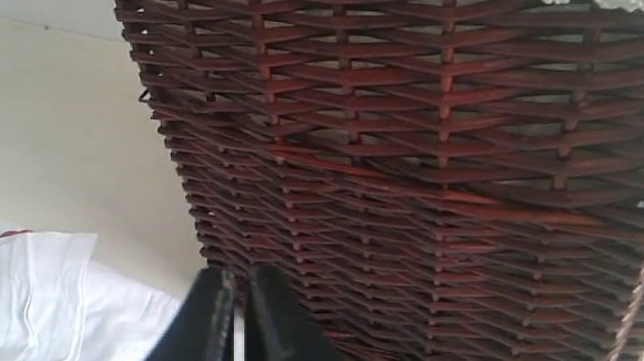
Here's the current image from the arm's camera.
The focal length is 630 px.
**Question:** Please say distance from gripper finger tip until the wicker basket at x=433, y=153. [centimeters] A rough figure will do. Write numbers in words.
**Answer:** Eighteen centimetres

